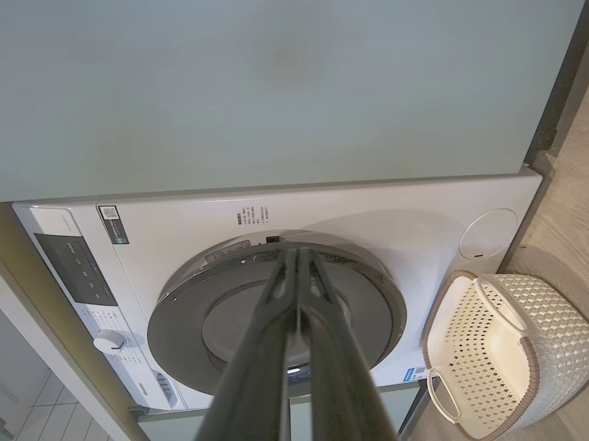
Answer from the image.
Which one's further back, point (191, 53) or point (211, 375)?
Point (211, 375)
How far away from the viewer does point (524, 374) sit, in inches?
~21.6 inches
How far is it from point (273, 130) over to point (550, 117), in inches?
~16.2 inches
